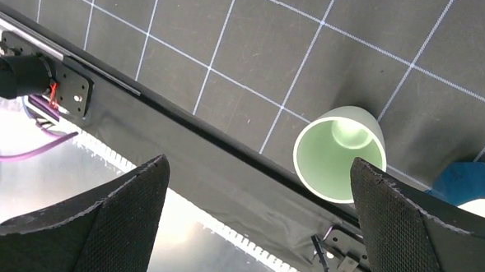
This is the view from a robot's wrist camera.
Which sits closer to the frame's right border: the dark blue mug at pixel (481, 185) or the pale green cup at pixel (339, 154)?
The dark blue mug.

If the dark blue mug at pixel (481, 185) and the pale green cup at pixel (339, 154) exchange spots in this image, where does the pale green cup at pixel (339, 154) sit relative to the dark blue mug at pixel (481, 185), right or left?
Right.

